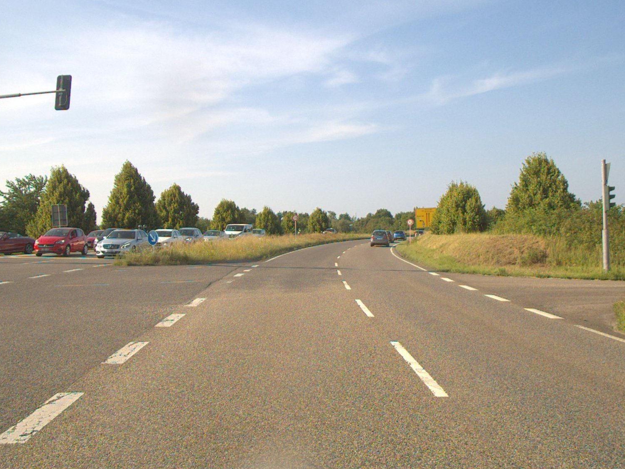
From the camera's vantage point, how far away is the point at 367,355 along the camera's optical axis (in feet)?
27.7

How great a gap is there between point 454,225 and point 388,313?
49.8 metres

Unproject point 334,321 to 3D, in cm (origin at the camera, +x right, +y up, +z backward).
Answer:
(38, -143, -1154)

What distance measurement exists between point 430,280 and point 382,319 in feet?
35.4

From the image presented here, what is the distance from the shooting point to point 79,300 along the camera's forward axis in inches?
558

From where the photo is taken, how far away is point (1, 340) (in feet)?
29.5

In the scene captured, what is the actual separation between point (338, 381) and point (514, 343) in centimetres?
384

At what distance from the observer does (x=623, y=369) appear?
7.87 meters

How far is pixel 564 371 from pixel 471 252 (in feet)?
85.8

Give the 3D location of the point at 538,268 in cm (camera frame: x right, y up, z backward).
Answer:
(919, -134, -2743)

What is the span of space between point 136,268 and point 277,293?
1088cm

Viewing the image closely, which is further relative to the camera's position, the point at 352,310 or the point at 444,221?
the point at 444,221

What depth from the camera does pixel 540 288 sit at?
62.2 ft

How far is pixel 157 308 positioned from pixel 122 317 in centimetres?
147

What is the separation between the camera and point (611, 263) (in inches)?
1093

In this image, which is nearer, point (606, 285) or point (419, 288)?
point (419, 288)

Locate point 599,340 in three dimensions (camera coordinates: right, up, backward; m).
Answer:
(4.29, -1.51, -10.12)

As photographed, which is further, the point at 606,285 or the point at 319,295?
the point at 606,285

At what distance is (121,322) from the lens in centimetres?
1099

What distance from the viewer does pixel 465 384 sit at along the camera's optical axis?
6.87 metres

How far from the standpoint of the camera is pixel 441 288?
62.3 ft

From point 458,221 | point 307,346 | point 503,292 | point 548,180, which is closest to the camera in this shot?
point 307,346

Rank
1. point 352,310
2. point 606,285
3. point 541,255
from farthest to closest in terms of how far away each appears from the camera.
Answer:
point 541,255 → point 606,285 → point 352,310
